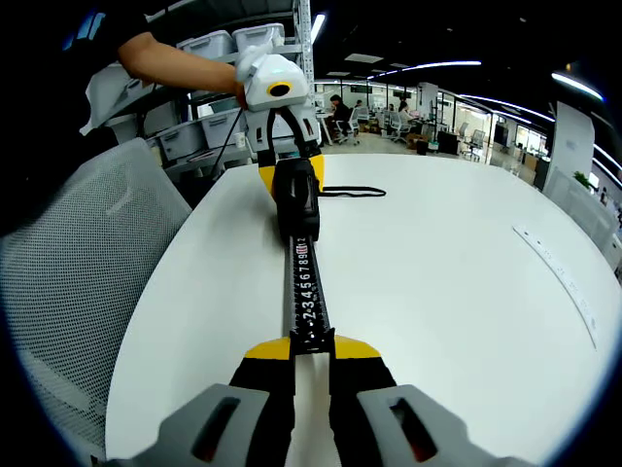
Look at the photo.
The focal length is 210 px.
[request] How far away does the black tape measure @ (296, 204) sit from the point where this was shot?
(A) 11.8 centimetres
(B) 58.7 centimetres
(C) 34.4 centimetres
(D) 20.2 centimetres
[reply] D
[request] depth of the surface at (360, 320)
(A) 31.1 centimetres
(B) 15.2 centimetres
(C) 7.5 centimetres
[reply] B
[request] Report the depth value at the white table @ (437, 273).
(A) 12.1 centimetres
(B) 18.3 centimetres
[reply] B
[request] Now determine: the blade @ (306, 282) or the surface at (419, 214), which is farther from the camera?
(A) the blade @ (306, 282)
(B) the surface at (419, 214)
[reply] B
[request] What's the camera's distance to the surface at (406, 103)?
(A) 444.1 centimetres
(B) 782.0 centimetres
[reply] A
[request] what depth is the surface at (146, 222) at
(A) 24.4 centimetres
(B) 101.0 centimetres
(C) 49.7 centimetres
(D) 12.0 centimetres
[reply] A
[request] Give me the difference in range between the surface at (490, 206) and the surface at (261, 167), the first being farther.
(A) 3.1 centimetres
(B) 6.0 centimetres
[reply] B
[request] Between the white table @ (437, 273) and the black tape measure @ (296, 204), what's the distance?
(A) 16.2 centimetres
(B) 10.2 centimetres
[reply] A
